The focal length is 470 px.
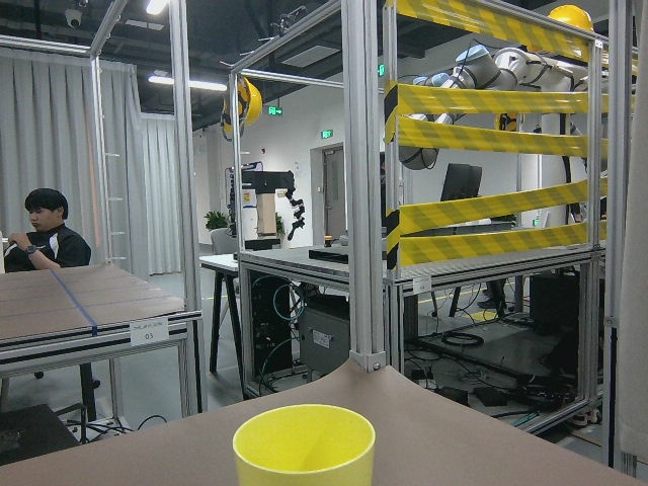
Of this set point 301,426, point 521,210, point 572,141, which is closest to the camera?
point 301,426

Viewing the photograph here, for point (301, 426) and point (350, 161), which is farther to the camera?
point (350, 161)

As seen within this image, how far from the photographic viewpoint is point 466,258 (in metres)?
1.672

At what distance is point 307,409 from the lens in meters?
0.299

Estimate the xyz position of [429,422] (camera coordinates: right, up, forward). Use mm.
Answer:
(104, -176, 464)

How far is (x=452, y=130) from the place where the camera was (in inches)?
62.42

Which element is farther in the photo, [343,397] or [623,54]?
[623,54]

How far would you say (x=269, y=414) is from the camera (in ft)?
0.945

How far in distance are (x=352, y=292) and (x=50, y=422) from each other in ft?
4.714

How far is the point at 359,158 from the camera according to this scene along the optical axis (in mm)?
565

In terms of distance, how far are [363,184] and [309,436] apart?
13.30 inches

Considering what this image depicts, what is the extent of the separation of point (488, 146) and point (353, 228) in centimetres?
129.5

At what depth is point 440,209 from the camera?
1575 millimetres

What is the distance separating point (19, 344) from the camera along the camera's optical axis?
0.906m

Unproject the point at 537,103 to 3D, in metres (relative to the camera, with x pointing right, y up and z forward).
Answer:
(0.839, 0.556, 1.849)

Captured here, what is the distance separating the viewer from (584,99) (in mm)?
2063

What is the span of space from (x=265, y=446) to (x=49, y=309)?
109.4cm

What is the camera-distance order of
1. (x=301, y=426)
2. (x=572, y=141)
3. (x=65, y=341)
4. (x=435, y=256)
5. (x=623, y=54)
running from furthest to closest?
(x=572, y=141), (x=435, y=256), (x=65, y=341), (x=623, y=54), (x=301, y=426)

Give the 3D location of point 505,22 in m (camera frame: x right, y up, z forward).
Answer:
(0.655, 0.801, 1.691)

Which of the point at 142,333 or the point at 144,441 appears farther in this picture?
the point at 142,333

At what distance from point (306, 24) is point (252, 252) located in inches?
42.49

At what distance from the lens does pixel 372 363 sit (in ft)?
1.939

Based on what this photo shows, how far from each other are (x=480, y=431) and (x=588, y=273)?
6.064 ft
